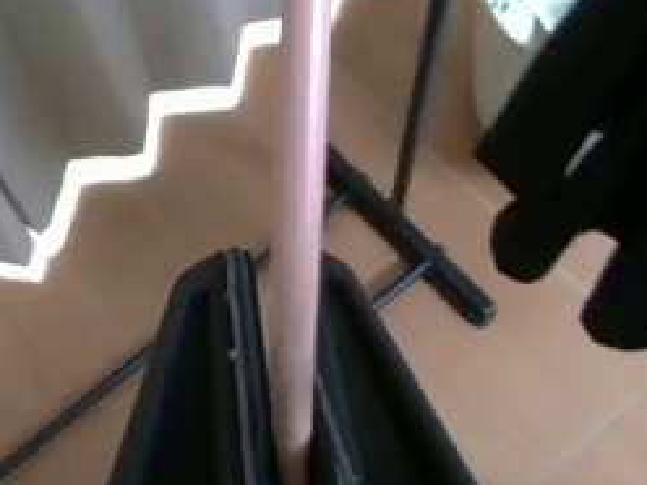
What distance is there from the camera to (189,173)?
133.6 cm

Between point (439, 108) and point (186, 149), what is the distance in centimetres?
40.2

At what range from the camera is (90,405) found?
1.178m

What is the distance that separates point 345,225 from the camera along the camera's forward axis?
1299 mm

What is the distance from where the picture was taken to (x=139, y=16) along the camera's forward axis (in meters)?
1.108

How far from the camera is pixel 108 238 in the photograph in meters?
1.290

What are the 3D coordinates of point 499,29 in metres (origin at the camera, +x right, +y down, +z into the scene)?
(0.230, -0.282, 1.207)

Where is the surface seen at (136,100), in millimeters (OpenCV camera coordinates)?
(-274, -207, 1231)

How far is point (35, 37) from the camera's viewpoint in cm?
100.4

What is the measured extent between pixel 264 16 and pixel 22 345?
61.7 cm

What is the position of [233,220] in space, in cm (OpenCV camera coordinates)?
(-14.1, -3.3, 130.3)

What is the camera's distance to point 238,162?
134.4 centimetres

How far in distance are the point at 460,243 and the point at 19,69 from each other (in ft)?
2.196

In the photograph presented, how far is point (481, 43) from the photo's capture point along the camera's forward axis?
1281mm

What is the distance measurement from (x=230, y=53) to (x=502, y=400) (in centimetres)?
64.5

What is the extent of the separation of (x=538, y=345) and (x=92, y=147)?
2.299ft

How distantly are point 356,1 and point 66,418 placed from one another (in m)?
0.832

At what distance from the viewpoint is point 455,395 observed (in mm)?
1199
